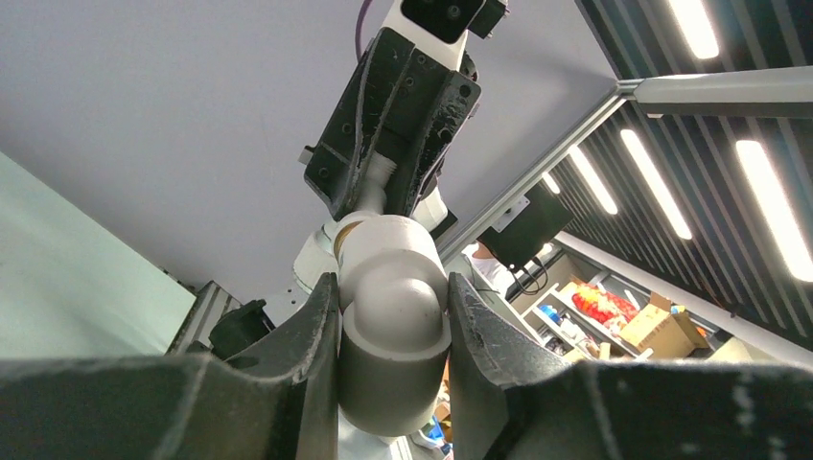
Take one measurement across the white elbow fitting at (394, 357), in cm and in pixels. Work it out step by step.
Real size ≈ 7.2 cm
Opposite edges: (394, 216), (394, 435)
Size in the image = 435 − 216 = 219 px
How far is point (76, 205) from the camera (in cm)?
72.0
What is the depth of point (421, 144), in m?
0.228
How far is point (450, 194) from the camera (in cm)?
87.9
